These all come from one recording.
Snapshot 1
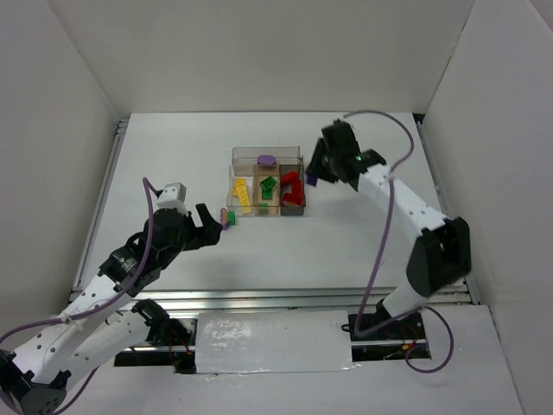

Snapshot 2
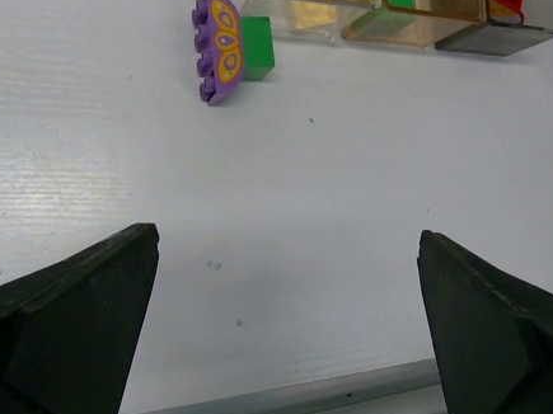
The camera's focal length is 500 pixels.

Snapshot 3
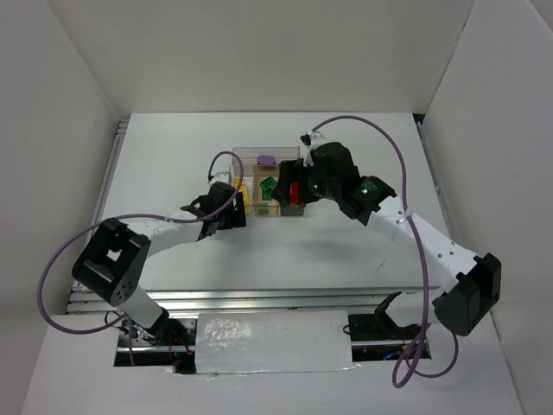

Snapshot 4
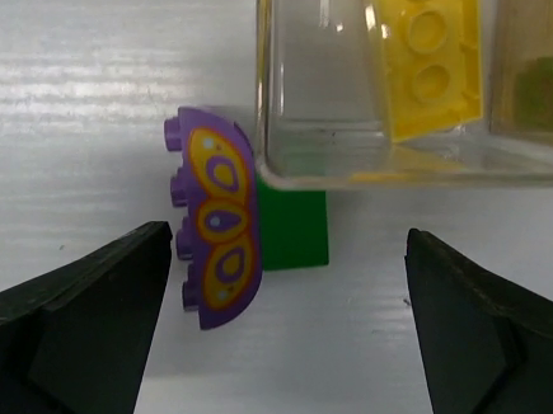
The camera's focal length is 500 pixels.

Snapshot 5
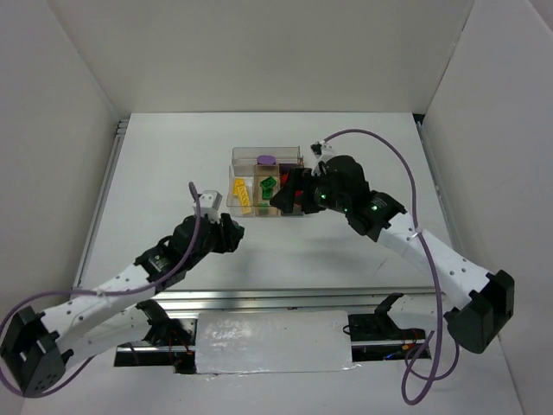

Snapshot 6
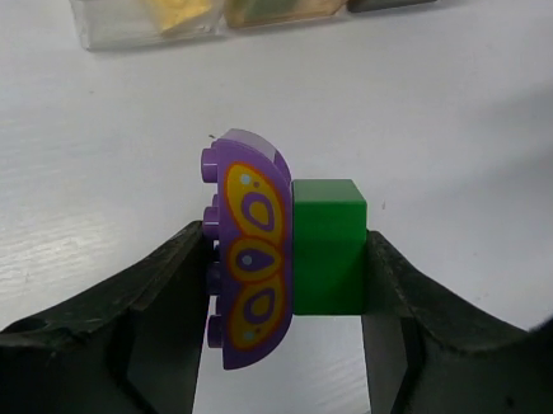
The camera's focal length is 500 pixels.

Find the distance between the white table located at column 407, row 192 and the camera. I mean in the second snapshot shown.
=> 36.3 cm
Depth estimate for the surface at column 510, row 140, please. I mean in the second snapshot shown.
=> 39.7 cm
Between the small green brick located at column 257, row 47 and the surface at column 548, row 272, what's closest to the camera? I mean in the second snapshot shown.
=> the small green brick located at column 257, row 47
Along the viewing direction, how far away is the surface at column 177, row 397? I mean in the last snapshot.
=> 11.1 cm
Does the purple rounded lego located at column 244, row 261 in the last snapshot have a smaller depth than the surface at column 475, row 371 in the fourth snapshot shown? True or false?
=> false
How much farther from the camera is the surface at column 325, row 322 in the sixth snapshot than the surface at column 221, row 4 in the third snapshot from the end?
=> 13.0 cm
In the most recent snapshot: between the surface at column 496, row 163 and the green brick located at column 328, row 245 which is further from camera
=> the surface at column 496, row 163
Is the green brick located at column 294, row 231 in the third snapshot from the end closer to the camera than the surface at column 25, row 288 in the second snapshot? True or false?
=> false
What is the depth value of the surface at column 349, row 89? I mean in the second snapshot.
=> 35.1 cm
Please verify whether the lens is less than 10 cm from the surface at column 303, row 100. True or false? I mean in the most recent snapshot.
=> false
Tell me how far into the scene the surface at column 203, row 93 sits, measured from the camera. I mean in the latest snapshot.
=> 27.9 cm
